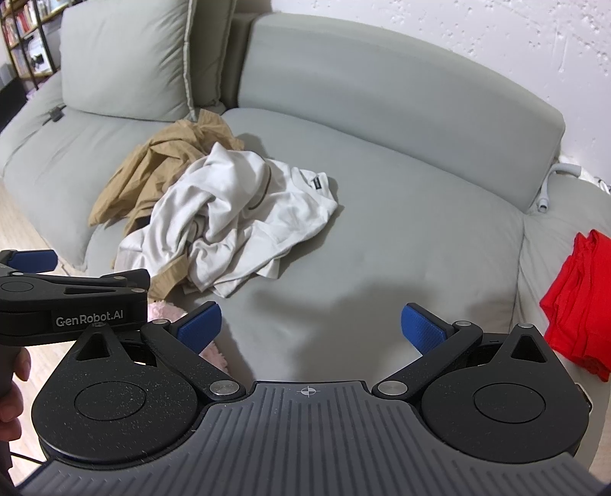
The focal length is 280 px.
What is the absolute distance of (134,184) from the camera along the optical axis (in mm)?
431

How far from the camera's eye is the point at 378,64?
1.832 feet

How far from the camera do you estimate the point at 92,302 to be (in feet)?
0.26

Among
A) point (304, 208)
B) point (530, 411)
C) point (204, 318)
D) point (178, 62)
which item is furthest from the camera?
point (178, 62)

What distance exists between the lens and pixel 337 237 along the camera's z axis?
485 mm

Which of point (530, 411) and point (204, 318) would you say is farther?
point (204, 318)

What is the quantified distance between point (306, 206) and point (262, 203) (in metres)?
0.07

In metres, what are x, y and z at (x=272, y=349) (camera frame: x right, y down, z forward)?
(-0.054, 0.139, 0.355)

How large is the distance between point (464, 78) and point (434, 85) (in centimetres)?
7.5

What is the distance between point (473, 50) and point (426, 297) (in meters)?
0.62

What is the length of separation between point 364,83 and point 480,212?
39.8cm

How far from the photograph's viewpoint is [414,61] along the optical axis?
20.57 inches

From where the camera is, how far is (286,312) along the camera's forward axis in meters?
0.39

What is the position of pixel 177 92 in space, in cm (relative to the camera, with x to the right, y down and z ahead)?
(-34.5, -38.7, 59.4)

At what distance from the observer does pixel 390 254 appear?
47.2 cm

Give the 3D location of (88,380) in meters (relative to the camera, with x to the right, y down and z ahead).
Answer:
(-0.056, 0.034, 0.048)

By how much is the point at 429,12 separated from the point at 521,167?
44.2cm

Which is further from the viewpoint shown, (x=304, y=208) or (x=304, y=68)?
(x=304, y=68)

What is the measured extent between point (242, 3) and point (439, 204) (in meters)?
0.82

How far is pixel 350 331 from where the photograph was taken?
382 mm

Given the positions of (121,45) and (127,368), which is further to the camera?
(121,45)

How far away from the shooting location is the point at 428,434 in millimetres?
42

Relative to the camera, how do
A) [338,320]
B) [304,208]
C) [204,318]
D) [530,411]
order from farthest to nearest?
[304,208]
[338,320]
[204,318]
[530,411]
